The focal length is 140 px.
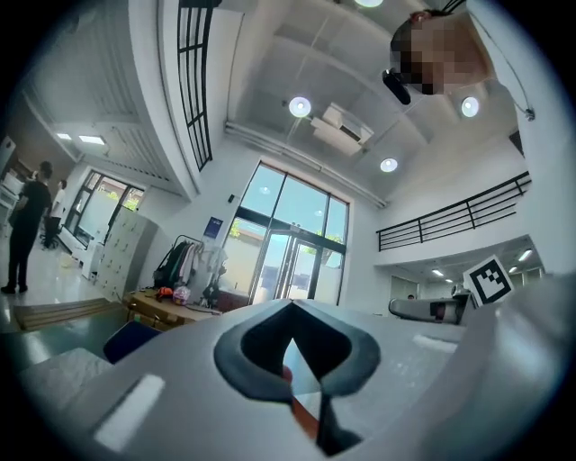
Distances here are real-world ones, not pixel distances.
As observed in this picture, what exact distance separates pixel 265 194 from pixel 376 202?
3928 mm

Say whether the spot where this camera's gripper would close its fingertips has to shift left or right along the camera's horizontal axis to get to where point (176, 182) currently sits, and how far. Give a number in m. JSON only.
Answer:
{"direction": "left", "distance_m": 2.030}

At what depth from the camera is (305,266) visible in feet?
11.725

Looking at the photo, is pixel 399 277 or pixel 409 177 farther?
pixel 399 277

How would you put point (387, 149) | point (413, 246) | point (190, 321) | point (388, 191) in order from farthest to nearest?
1. point (388, 191)
2. point (387, 149)
3. point (413, 246)
4. point (190, 321)

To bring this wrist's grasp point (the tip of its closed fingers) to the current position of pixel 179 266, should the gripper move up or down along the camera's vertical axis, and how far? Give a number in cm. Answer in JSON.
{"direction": "down", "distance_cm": 50.8}

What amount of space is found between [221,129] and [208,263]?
11.312 feet

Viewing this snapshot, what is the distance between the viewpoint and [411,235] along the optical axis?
10.419 ft

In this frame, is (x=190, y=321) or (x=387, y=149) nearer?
(x=190, y=321)

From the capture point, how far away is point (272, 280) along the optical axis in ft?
10.396

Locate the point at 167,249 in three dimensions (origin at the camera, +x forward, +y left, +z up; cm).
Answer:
(222.2, 247.3, -34.9)

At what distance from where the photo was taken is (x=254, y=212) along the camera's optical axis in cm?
334.1

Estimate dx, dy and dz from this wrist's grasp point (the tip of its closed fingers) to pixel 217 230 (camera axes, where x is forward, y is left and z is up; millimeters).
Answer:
(2593, 1541, 91)

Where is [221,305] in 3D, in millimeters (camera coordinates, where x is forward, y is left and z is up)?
(2233, 1270, -1374)

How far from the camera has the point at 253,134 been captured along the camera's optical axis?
10.464ft

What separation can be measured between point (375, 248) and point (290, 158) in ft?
13.354

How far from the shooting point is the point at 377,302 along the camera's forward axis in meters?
3.744

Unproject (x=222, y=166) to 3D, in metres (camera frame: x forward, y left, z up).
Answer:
(3.117, 1.724, 1.726)

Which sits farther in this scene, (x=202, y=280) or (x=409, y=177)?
(x=409, y=177)

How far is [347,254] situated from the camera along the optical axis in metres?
3.928

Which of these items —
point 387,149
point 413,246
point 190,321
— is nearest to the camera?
point 190,321

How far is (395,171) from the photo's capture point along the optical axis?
13.560 ft

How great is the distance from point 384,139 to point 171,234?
6.302m

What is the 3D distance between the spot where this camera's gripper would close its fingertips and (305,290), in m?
3.622

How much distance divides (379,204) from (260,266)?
15.094 ft

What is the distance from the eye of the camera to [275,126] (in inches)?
147.20

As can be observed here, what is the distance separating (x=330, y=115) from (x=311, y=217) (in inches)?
110.17
